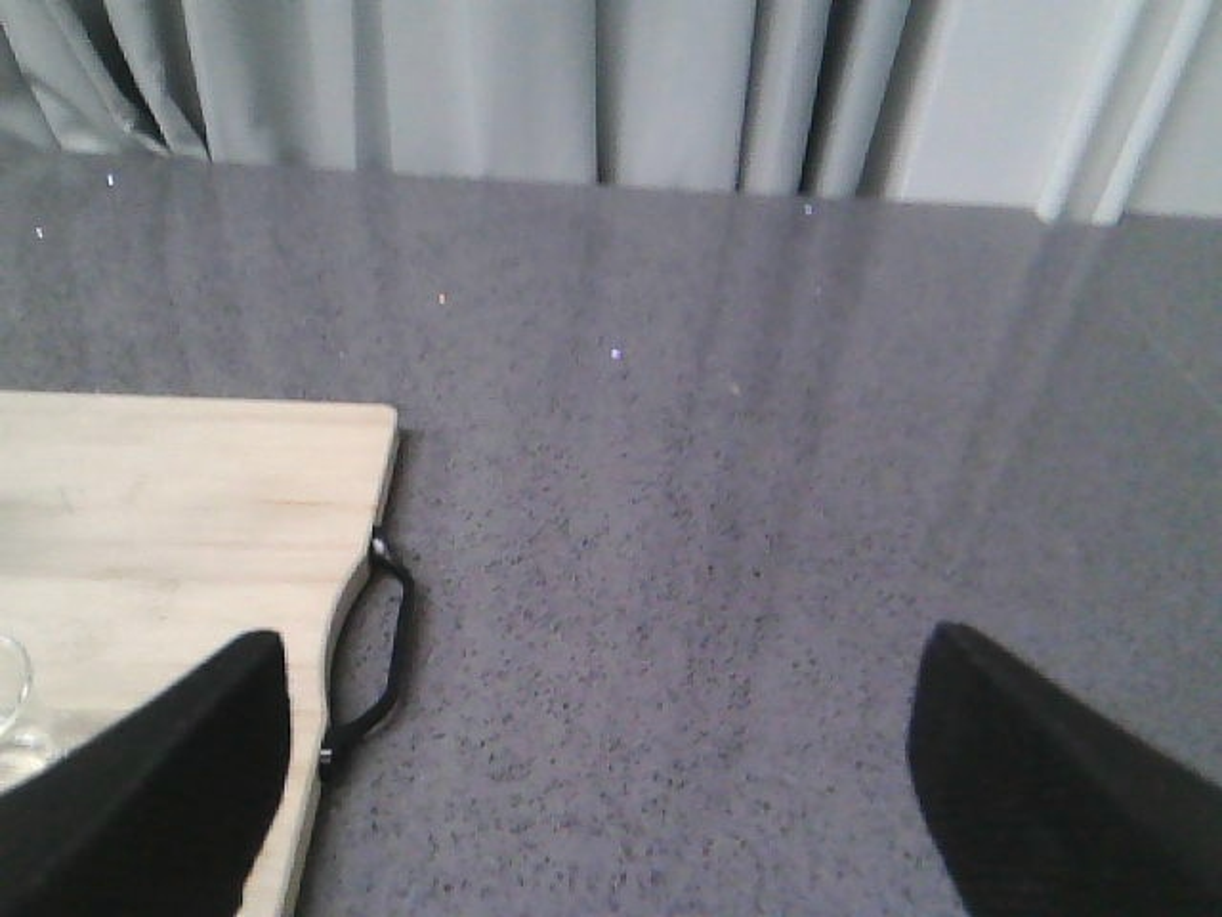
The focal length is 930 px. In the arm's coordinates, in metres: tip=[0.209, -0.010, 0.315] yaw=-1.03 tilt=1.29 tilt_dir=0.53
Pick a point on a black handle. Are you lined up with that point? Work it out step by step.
Black handle: pixel (340, 736)
Where the gripper would land if lowered straight down: below the picture
Error right in the picture ~ -0.088 m
Error up in the picture ~ 0.121 m
Picture right, in the arm's axes = (cos(yaw), sin(yaw)) = (cos(-1.03), sin(-1.03)) = (0.515, -0.857)
Picture up, in the arm's axes = (-sin(yaw), cos(yaw)) = (0.857, 0.515)
Move = error right * picture right + error up * picture up = -0.088 * (0.515, -0.857) + 0.121 * (0.857, 0.515) = (0.058, 0.138) m
New position = tip + move = (0.209, -0.010) + (0.058, 0.138) = (0.267, 0.128) m
Distance to move = sqrt(0.058**2 + 0.138**2) = 0.150 m
Lined up (within 0.02 m)? 0.150 >= 0.02, so no
